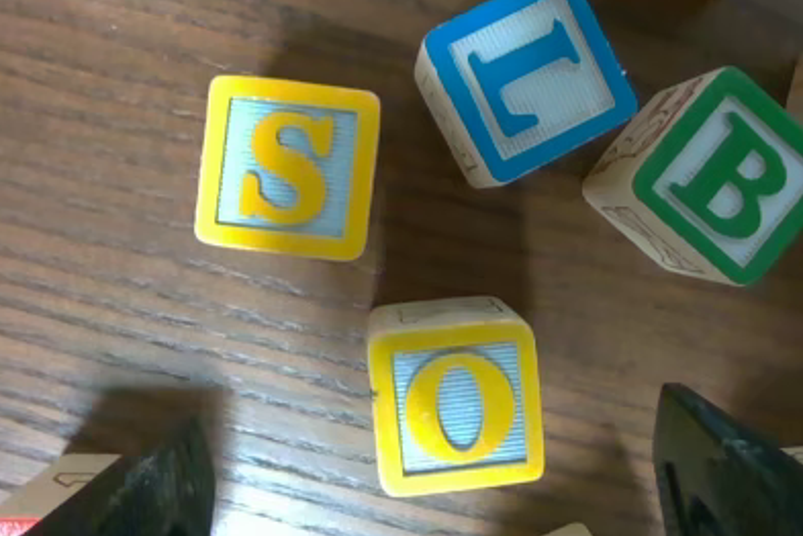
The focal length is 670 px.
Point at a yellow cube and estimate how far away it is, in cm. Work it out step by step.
Position in the image: (289, 154)
Edge pixels: (278, 253), (297, 82)
Size in the image = sqrt((297 - 278)**2 + (253 - 82)**2) = 172 px
True size ~ 3.0 cm
Distance from the camera = focal length * true size / size in the image = 670 * 3.0 / 172 = 11.7 cm
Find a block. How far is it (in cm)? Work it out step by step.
Position in the image: (526, 88)
Edge pixels: (482, 4), (560, 157)
Size in the image = sqrt((560 - 482)**2 + (157 - 4)**2) = 172 px
True size ~ 3.1 cm
Distance from the camera = focal length * true size / size in the image = 670 * 3.1 / 172 = 12.1 cm
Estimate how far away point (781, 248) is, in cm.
12.0
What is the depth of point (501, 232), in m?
0.148
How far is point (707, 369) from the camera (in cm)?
15.1
